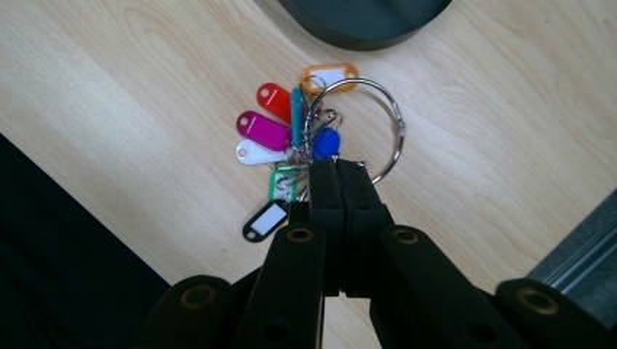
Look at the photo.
- Sanity check: how long is the tags at (265, 131) really?
A: 0.030 m
B: 0.019 m
C: 0.012 m
D: 0.048 m
- D
- camera to the tags at (265, 131) distance pls
A: 0.428 m
B: 0.710 m
C: 0.258 m
- C
- The tags at (265, 131) width?
A: 0.043 m
B: 0.020 m
- B
